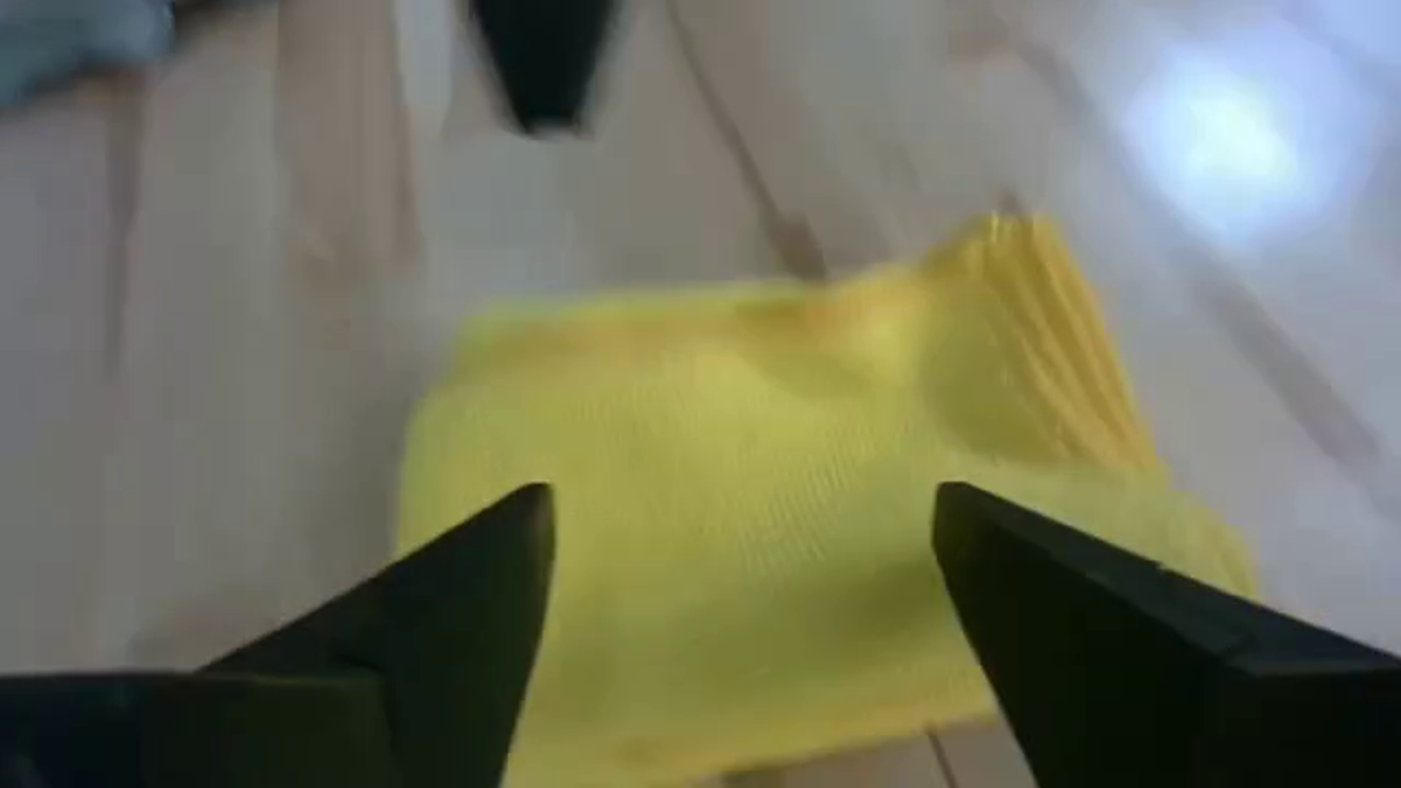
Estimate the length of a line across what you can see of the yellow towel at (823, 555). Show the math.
True size ≈ 9.9 cm
Edges: (769, 284), (861, 741)
Apparent size = √((861 − 769)² + (741 − 284)²) = 466 px
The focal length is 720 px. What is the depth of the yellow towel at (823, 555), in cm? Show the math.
Depth = focal length × true size ÷ apparent size = 720 × 9.9 ÷ 466 = 15.3 cm
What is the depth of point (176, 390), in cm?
19.0
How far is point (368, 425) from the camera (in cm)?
18.4
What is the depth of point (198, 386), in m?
0.191
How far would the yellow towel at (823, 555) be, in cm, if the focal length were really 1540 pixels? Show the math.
Depth = focal length × true size ÷ apparent size = 1540 × 9.9 ÷ 466 = 32.7 cm
